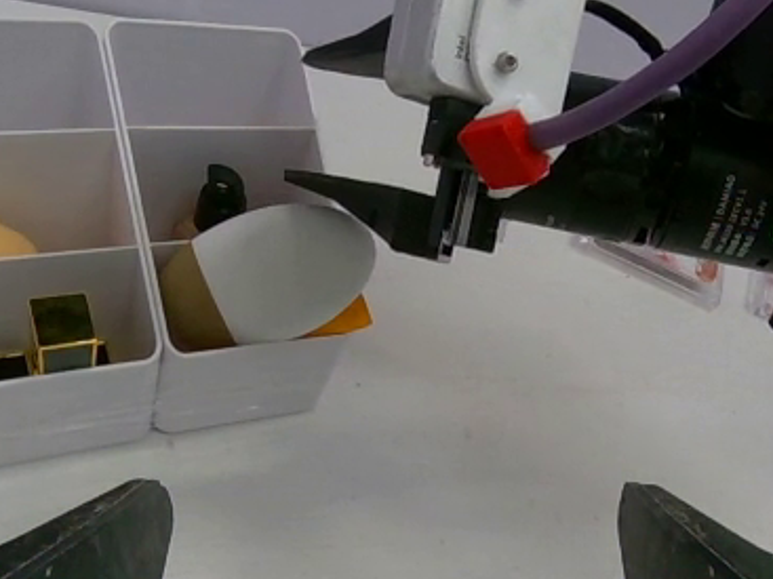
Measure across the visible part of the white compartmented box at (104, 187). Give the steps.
True size ≈ 18.9 cm
Edge pixels: (74, 21), (148, 429)
Size in pixels = √((148 - 74)² + (429 - 21)²) = 415 px
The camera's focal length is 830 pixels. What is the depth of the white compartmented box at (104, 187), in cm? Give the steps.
Distance = focal length × true size / size in pixels = 830 × 18.9 / 415 = 37.8 cm
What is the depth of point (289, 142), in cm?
41.2
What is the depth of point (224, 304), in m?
0.369
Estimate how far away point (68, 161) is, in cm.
37.2
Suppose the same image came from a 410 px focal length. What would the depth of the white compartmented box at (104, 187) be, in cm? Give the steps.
Distance = focal length × true size / size in pixels = 410 × 18.9 / 415 = 18.7 cm
